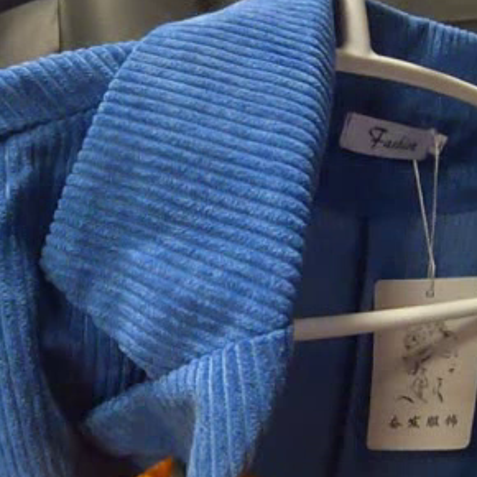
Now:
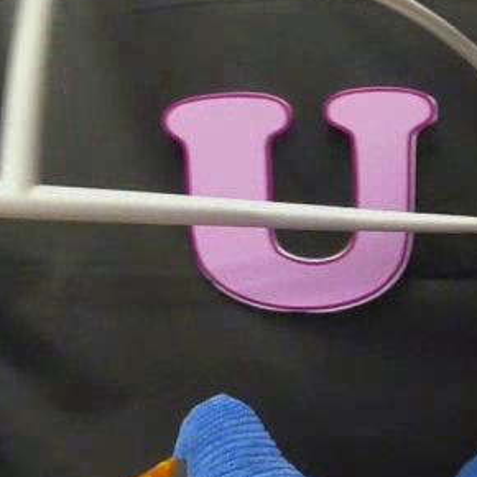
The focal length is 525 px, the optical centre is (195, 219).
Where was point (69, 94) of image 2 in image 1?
hidden
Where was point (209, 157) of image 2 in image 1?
hidden
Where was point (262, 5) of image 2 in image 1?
hidden
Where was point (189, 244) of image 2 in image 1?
hidden
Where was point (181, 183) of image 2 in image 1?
hidden
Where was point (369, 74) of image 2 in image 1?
hidden
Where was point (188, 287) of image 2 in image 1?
hidden
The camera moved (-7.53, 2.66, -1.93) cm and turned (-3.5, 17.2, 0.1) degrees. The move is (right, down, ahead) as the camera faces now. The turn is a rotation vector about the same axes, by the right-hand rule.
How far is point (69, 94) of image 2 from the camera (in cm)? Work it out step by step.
Match in image 1: hidden, so can't triangulate
Depth by eye ≈ 64.8 cm
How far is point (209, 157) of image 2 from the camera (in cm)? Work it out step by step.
Match in image 1: hidden, so can't triangulate
Depth by eye ≈ 61.9 cm
